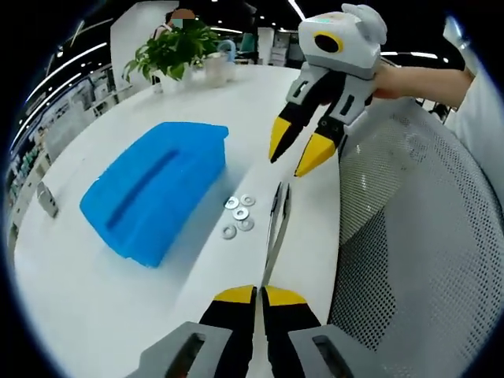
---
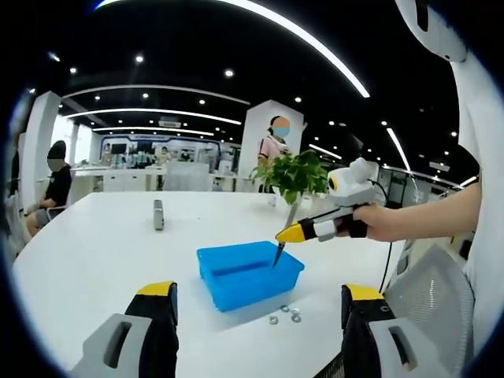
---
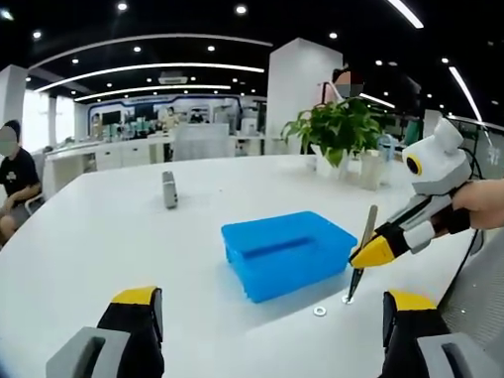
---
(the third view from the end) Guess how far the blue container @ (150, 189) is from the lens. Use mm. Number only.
179
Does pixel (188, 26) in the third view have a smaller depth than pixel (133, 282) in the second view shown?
No.
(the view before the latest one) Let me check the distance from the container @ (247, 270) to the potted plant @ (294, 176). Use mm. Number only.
497
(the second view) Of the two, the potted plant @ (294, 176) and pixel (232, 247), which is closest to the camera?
pixel (232, 247)
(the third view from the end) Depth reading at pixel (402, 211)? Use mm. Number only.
146
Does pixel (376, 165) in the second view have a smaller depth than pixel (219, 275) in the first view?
No.
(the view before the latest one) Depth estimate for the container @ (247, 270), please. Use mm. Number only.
325
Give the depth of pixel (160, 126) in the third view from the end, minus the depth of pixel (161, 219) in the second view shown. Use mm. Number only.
-242
